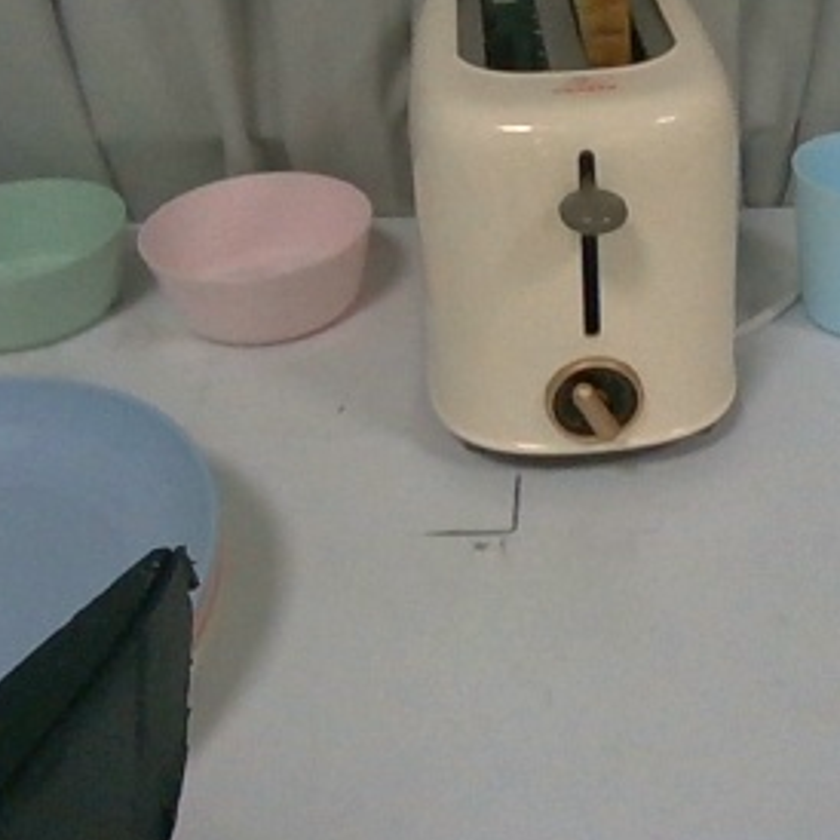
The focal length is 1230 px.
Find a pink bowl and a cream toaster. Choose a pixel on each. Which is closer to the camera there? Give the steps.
Pink bowl: pixel (249, 234), depth ≈ 68.8 cm
Cream toaster: pixel (574, 188), depth ≈ 45.5 cm
Compare the depths: 45.5 < 68.8
Answer: cream toaster
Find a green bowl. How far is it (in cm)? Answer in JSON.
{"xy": [56, 274], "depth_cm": 60.8}
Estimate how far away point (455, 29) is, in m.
0.532
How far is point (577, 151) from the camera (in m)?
0.452
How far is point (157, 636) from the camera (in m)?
0.088
